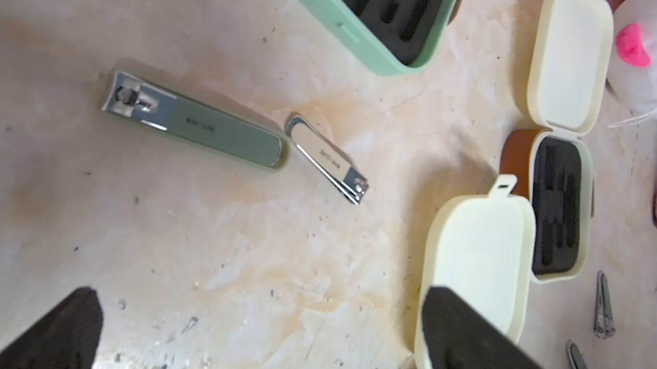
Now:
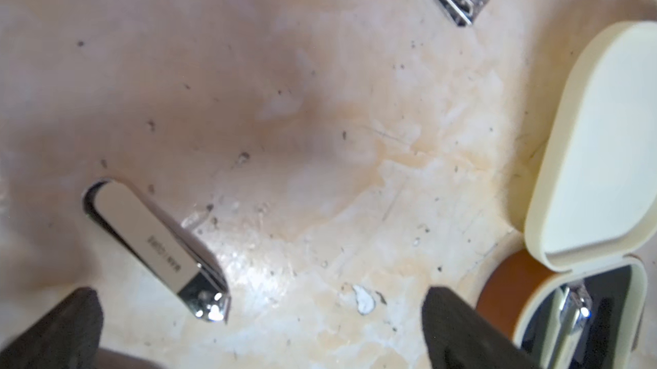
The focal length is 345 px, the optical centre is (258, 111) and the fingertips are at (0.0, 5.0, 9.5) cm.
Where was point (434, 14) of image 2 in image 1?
[334, 195]
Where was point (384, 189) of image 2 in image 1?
[305, 333]
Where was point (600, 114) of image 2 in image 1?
[455, 260]
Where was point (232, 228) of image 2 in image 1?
out of view
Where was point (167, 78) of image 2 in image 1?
[137, 266]
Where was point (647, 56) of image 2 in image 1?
[478, 217]
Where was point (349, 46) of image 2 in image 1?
[274, 225]
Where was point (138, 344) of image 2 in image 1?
out of view
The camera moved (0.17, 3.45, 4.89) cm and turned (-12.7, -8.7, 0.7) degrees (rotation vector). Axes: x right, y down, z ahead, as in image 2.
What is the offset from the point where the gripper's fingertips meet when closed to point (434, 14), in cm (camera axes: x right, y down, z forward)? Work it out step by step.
Same point in image 1: (334, 195)
Lens distortion: small, but non-square pixels can throw off triangulation
Depth by eye ≈ 12.9 cm
Right of the camera ≈ 6.6 cm
Down from the camera ≈ -3.4 cm
From the fingertips = (right, down, depth) − fingertips = (6.6, -3.4, 12.9) − (0.0, 5.0, 9.5) = (6.6, -8.4, 3.4) cm
Would closing now pinch that exact spot? no
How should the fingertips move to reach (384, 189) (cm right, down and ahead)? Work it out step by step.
Same point in image 1: (305, 333)
Lens distortion: small, but non-square pixels can throw off triangulation
Depth by eye ≈ 13.6 cm
Right of the camera ≈ 5.0 cm
Down from the camera ≈ 2.9 cm
From the fingertips = (right, down, depth) − fingertips = (5.0, 2.9, 13.6) − (0.0, 5.0, 9.5) = (5.0, -2.1, 4.1) cm
Would closing now pinch that exact spot? no
